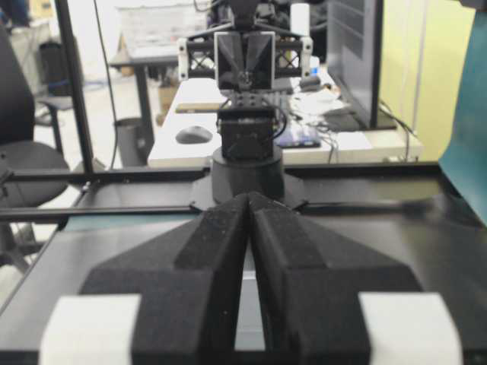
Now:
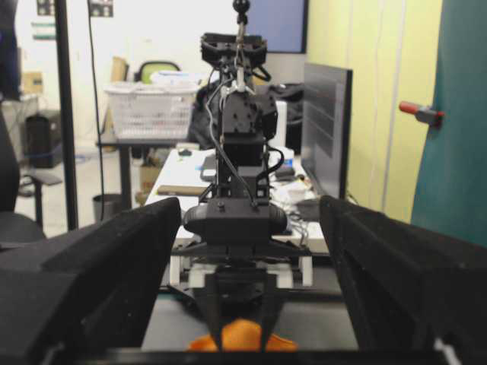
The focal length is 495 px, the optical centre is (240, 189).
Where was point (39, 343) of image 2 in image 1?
on the gripper
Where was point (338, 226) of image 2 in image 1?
on the gripper
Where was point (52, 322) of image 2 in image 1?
on the gripper
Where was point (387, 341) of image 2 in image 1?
on the gripper
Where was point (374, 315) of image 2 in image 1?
on the gripper
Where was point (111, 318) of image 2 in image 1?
on the gripper
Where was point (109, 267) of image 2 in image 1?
on the gripper
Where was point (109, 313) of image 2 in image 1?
on the gripper
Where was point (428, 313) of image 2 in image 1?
on the gripper
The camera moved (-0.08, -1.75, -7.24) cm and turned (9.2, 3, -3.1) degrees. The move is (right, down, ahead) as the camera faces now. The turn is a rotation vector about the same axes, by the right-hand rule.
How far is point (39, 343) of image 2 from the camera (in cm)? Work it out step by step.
In image 1: it moves with the camera, so can't triangulate
Estimated depth ≈ 7.9 cm
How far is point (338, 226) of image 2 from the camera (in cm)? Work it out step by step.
In image 1: it moves with the camera, so can't triangulate
Estimated depth ≈ 13.3 cm
